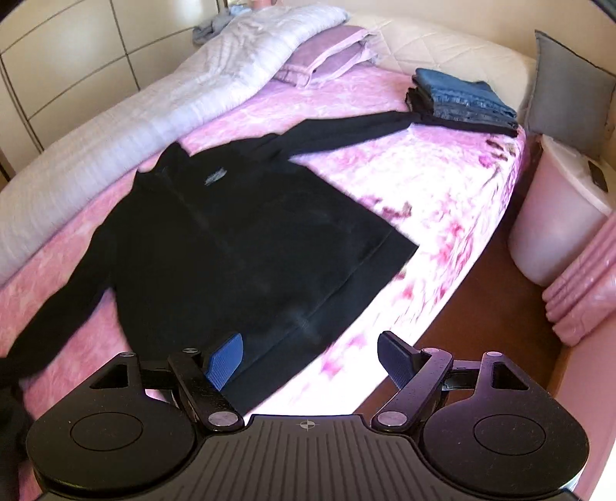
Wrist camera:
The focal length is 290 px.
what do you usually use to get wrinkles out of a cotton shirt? An iron or a steamer
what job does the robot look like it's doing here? Probably folding clothes
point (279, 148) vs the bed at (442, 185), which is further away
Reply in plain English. Point (279, 148), it's more distant.
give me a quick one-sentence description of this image A gripper faces a dark long-sleeved top spread on a pink floral bed, with a pale rolled quilt, purple pillows and a small pile of folded clothes around it.
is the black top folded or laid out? Laid out flat, sleeves spread
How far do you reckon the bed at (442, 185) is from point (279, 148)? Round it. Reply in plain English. Around 39 cm, point to point.
